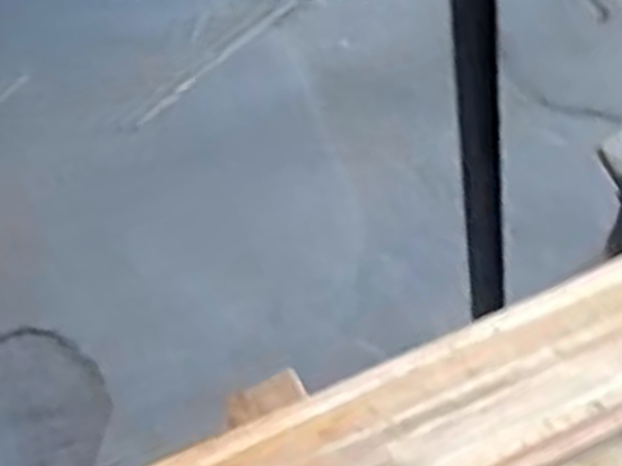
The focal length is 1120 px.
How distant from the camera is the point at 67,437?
223.7 cm

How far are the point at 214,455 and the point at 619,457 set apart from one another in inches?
7.92

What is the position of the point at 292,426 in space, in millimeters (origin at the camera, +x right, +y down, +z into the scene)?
(-9, 99, 580)

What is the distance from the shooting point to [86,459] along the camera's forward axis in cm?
222.7

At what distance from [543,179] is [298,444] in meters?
1.873

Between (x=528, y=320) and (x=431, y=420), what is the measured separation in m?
0.075

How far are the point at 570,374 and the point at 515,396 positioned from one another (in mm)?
31

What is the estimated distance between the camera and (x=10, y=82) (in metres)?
2.784

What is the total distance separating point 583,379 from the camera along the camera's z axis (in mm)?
567

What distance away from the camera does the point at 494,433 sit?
0.561 m

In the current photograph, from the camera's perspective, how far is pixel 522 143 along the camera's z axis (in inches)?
92.84

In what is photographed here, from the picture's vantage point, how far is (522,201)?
2372 millimetres

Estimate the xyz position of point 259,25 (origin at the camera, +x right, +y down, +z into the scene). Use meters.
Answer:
(-0.131, -0.528, 2.828)

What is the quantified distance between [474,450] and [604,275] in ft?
0.393

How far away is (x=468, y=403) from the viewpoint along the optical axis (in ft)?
1.872

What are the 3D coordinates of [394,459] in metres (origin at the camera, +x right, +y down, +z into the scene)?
(0.042, 0.112, 0.560)

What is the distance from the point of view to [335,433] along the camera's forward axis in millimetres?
575
